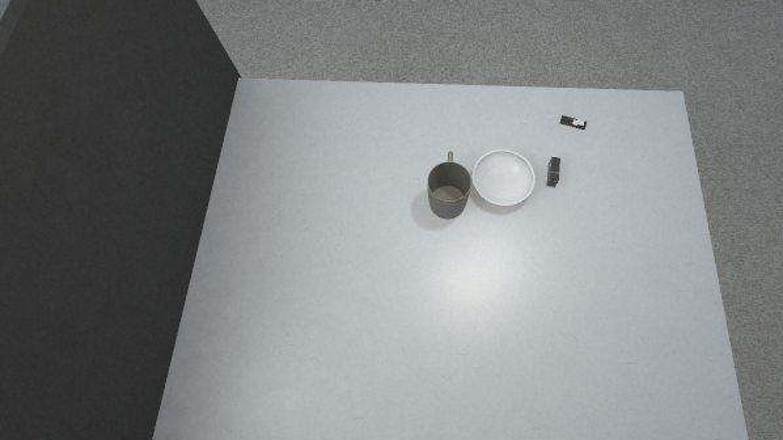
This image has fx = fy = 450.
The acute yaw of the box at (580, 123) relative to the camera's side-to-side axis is 20 deg.
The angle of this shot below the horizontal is 68 deg.
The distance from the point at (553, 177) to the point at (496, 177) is 4.4 in.
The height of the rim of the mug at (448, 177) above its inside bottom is 3.8 in.
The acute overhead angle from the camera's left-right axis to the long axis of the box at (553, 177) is 79 deg.
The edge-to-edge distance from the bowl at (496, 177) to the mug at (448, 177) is 0.7 in.
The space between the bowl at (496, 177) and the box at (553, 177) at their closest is 1.2 in.
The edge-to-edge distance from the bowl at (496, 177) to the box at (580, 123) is 5.5 in.
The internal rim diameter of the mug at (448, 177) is 3.1 in.
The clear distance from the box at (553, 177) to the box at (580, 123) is 4.0 in.
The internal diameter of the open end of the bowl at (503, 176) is 4.6 in.
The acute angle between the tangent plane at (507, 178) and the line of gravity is 90 deg.
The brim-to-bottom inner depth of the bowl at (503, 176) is 1.1 in.
